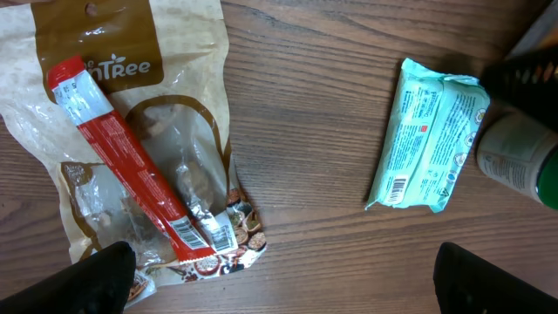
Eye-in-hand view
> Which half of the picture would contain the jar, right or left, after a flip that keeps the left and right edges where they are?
right
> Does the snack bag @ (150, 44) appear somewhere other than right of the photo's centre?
yes
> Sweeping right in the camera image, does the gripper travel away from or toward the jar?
toward
